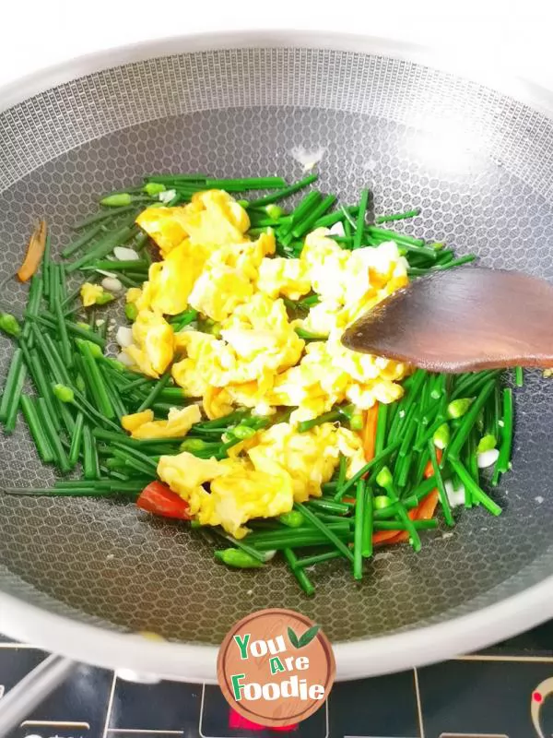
(1) What's the range from the camera to the point at 323,372 in millimeters? Just the number.
Solution: 453
(2) For this image, determine the depth of the scrambled egg at 258,353. (in millimeters) Just the number.
Solution: 452
(3) whats closer to the camera the point at 212,482 or the point at 257,69
Solution: point at 212,482
(4) what depth is the point at 114,354 at
(in millimeters) Just the number.
Solution: 482
(5) Between the point at 257,69 and the point at 212,482, what's the distance in millimeters? Just the number.
Solution: 221
